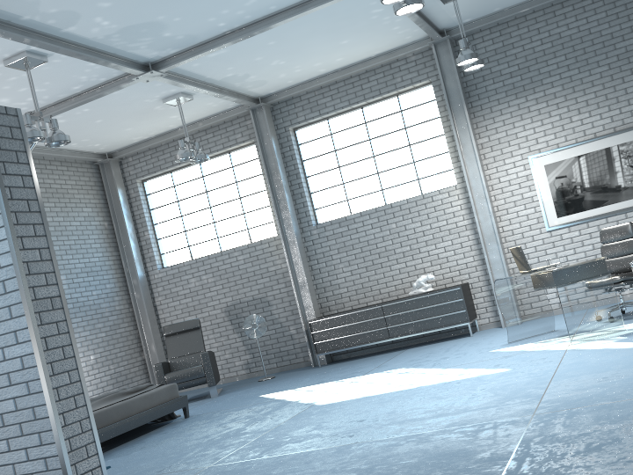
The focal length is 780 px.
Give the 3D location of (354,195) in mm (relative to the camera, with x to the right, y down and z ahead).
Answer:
(559, -607, 11447)

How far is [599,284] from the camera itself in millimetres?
7335

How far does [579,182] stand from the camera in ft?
33.0

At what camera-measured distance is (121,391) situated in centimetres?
843

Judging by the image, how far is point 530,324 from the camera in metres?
8.51

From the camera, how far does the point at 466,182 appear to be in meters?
10.3

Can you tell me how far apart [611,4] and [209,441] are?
7.29 meters

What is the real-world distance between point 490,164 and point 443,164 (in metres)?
0.71

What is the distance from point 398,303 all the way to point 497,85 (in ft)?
10.4

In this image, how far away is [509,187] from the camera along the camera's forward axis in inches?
410

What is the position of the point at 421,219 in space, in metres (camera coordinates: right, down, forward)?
(1.46, -0.25, 10.88)

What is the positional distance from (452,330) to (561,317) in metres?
1.55

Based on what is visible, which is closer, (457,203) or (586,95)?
(586,95)

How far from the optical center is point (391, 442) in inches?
193

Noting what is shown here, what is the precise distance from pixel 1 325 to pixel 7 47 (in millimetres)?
4081

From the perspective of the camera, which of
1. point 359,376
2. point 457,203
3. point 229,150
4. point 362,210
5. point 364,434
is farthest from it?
point 229,150

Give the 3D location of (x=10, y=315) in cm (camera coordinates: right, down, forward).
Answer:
(-169, 43, 430)

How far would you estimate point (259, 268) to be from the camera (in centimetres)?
1185

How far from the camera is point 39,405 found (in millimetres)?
4245

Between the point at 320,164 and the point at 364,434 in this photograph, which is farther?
the point at 320,164

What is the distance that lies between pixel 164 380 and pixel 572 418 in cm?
697

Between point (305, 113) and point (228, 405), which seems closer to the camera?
point (228, 405)

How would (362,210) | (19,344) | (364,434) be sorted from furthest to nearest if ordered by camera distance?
(362,210) → (364,434) → (19,344)
